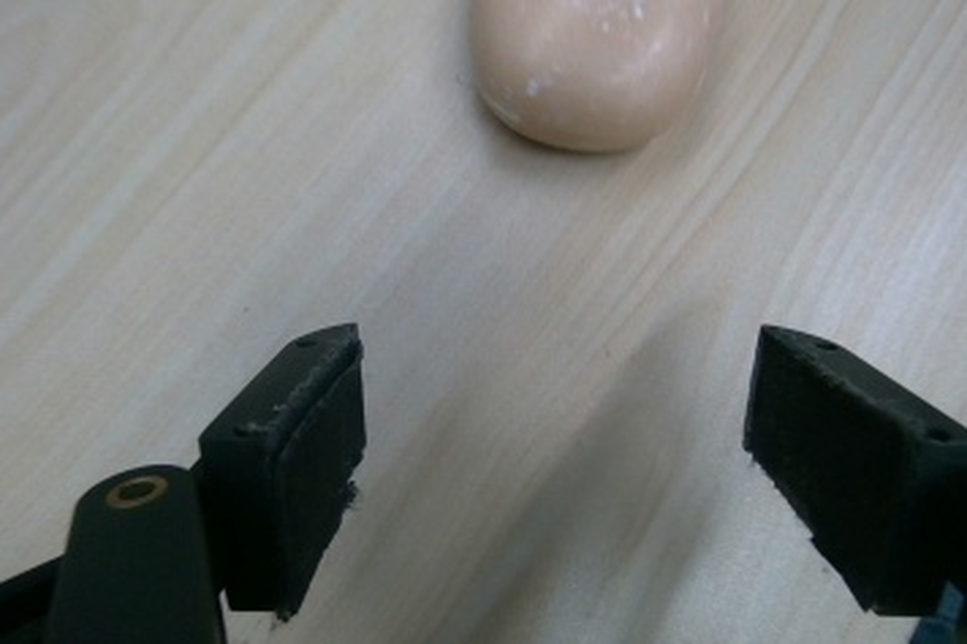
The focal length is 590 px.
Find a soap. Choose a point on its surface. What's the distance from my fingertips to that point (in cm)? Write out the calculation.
Where the fingertips would meet: at (558, 360), depth ~ 11.2 cm
Soap: at (593, 69), depth ~ 11.6 cm
Ahead = object depth - fingertip depth = 11.6 - 11.2 = 0.4 cm
Right of the fingertips ~ 0.7 cm
Down from the fingertips ~ -5.7 cm
Distance = sqrt(ahead**2 + right**2 + down**2) = sqrt(0.4**2 + 0.7**2 + (-5.7)**2) = 5.8 cm
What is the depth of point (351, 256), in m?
0.134
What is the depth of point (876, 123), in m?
0.139
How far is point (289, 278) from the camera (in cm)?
13.3
